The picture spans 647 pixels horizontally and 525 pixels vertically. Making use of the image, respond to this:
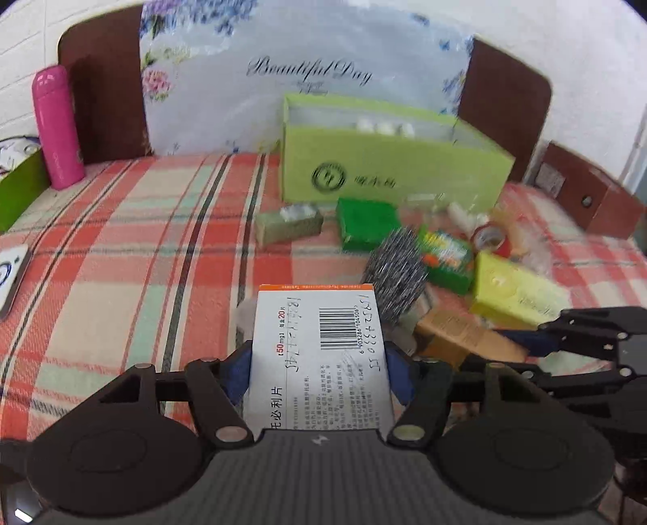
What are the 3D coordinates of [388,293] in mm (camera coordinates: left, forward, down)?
(-45, 194, 13)

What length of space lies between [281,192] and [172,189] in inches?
5.28

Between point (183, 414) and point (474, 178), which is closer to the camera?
point (183, 414)

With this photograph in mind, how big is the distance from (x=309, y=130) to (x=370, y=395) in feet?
0.76

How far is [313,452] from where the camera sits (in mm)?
55

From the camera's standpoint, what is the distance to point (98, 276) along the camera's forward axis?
0.705 ft

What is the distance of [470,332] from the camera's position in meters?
0.18

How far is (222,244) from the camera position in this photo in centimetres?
26.2

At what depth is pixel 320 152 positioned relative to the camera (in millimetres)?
275

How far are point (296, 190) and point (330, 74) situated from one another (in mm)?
198

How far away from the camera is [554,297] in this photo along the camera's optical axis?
23.0cm

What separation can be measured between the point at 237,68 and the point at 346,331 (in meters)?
0.38

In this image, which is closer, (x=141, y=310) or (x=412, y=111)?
(x=141, y=310)

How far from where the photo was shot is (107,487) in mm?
35

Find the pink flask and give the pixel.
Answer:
(56, 129)

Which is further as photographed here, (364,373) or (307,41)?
(307,41)

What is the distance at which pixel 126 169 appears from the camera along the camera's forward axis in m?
0.35

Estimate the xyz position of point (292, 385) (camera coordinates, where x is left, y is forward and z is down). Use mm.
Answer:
(12, 125, 49)
